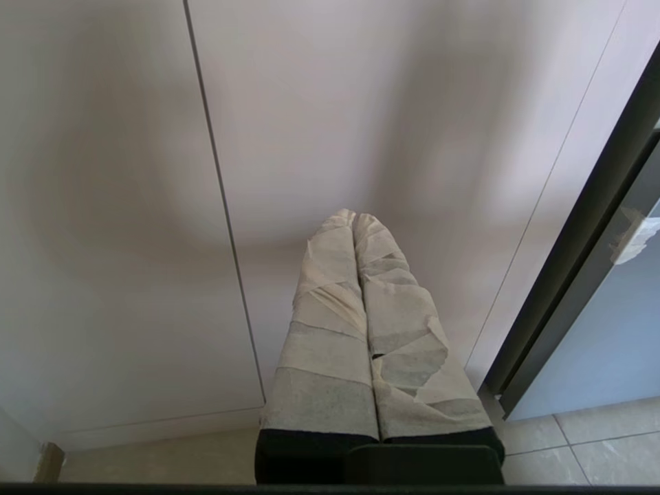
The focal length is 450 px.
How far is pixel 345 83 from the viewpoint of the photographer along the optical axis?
1.643 feet

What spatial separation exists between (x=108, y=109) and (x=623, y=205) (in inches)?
27.56

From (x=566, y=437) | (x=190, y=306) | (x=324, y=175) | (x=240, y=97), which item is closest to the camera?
(x=240, y=97)

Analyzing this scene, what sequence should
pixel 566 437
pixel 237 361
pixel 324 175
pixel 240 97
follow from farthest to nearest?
pixel 566 437 > pixel 237 361 > pixel 324 175 > pixel 240 97

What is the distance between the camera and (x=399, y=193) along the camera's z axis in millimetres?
635

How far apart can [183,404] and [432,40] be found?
0.864m

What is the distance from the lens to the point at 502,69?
52.4cm

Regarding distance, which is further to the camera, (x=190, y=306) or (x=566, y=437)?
(x=566, y=437)

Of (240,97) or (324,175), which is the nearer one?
(240,97)

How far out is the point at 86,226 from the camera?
56.9cm

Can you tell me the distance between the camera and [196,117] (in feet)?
1.628

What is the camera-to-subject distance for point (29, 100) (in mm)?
443

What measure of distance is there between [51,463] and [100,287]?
0.651 metres

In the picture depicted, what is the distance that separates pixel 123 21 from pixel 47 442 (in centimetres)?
97.8

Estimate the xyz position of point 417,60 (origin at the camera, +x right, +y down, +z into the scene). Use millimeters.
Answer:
(96, -206, 498)

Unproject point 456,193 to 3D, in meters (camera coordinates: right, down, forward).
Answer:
(0.182, -0.078, 0.654)

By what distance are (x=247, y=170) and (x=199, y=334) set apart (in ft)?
1.197

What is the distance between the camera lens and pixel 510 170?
2.101 feet

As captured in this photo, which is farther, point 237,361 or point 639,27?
point 237,361

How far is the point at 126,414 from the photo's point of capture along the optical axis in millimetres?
953

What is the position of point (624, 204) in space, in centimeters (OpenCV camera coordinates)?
(43.1, -6.3, 66.8)

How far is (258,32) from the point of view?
444mm

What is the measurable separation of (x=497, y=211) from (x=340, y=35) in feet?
1.234
